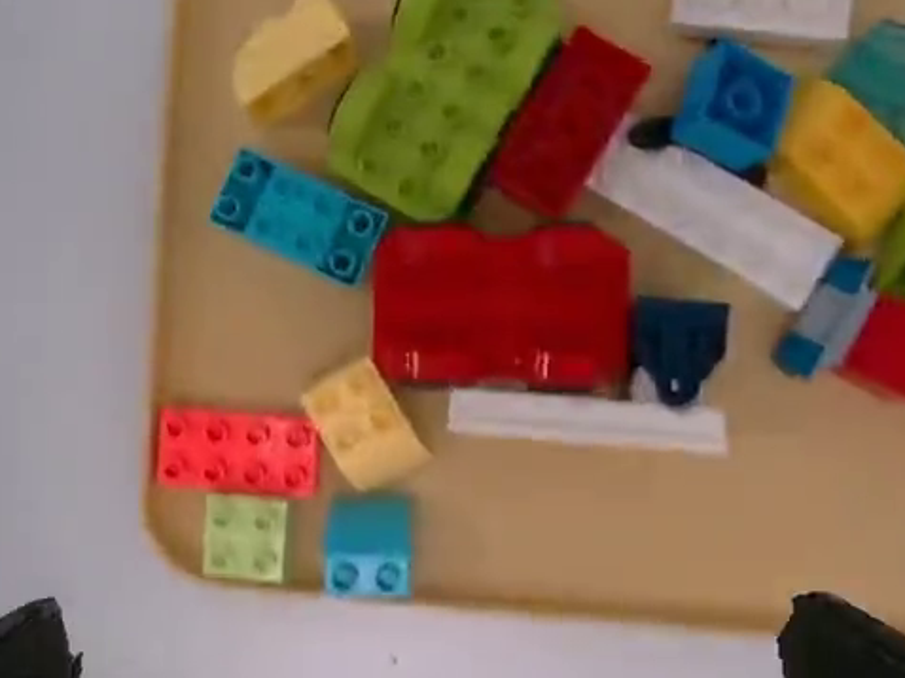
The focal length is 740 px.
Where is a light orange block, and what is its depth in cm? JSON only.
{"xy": [364, 423], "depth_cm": 28.6}
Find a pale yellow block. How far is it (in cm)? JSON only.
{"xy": [292, 55], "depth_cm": 26.9}
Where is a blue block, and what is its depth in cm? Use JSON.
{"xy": [733, 103], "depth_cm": 26.3}
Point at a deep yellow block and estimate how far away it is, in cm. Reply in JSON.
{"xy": [847, 160], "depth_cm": 27.0}
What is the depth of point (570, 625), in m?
0.31
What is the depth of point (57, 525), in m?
0.32
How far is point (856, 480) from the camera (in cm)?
29.6
